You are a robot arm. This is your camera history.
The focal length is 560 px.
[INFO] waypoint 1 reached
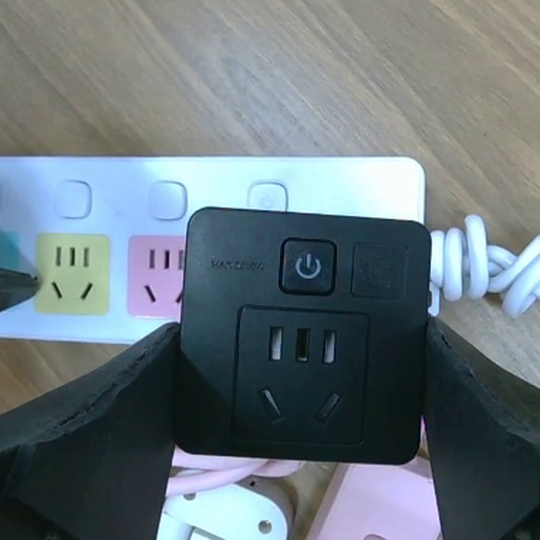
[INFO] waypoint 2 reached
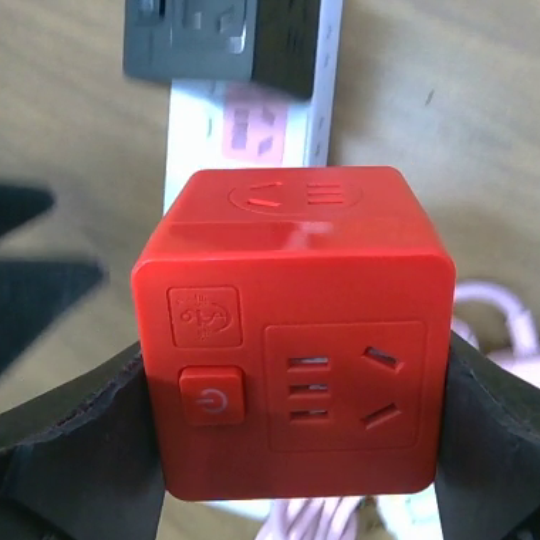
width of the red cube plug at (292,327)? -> 58mm.
